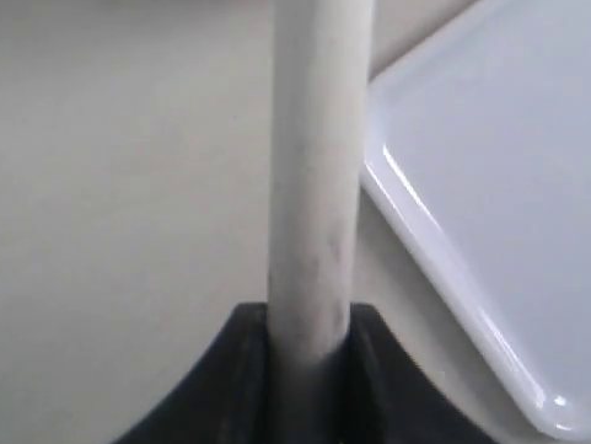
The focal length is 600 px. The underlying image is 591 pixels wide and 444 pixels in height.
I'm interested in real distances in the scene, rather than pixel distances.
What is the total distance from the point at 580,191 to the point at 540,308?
5.6cm

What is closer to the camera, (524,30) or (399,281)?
(524,30)

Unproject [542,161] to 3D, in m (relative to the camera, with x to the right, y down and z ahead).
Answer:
(0.109, -0.027, 0.265)

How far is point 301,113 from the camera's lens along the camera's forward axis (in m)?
0.084

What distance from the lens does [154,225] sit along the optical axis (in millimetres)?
264

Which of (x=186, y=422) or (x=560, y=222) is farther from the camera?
(x=560, y=222)

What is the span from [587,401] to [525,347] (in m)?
0.042

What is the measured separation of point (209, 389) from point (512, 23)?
22.1 centimetres

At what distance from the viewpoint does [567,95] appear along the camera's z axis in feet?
0.849

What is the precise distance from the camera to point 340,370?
4.03 inches

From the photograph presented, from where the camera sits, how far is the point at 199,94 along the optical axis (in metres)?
0.252

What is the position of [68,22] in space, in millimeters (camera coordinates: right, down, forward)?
(-92, -80, 243)

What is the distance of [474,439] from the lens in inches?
2.93

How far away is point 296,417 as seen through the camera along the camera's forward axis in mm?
101

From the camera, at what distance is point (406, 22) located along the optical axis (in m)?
0.250

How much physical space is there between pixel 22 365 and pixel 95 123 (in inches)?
4.41

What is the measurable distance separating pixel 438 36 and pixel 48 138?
16.6cm

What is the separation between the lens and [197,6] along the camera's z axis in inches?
9.62

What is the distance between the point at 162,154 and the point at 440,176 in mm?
120

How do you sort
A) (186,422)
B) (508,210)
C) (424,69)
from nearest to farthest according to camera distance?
(186,422)
(424,69)
(508,210)

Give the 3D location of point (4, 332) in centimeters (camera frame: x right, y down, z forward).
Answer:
(-12.6, 4.8, 27.0)

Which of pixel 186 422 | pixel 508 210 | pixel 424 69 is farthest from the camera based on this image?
pixel 508 210

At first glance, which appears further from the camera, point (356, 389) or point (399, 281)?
point (399, 281)
